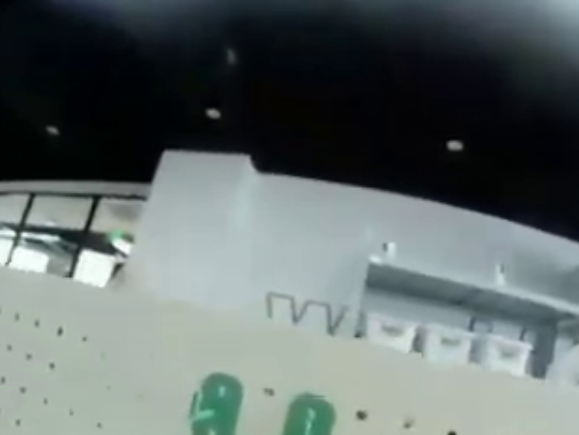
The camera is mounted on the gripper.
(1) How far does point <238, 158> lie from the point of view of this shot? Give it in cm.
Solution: 308.9 centimeters.
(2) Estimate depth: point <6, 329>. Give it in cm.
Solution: 24.3 centimeters.
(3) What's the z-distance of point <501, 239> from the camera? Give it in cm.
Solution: 267.7 centimeters.
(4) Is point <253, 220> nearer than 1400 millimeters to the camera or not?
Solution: No.
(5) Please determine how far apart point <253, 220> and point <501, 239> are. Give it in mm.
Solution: 1864 millimeters.
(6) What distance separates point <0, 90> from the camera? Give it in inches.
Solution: 103.6 inches.
